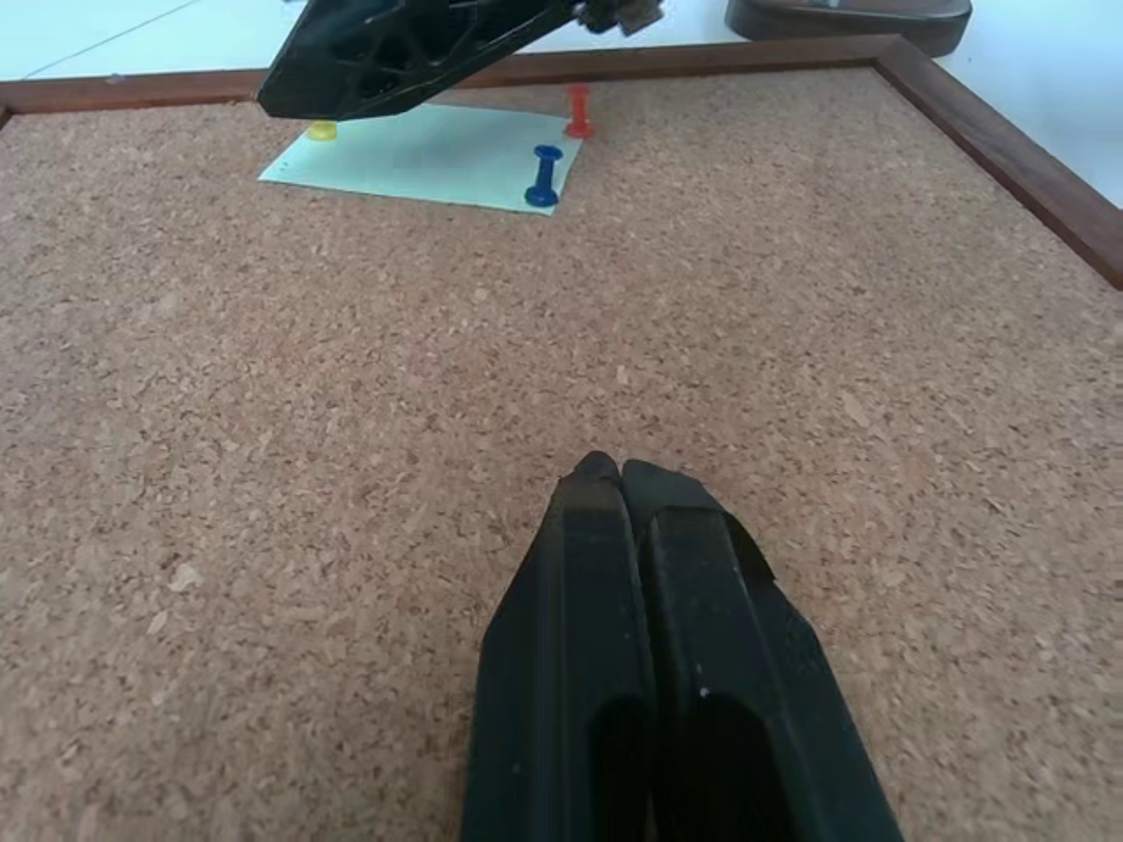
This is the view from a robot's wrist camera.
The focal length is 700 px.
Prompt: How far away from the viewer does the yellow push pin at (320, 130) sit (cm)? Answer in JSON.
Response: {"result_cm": 18.9}

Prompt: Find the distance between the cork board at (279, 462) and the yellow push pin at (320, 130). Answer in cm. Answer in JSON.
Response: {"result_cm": 11.7}

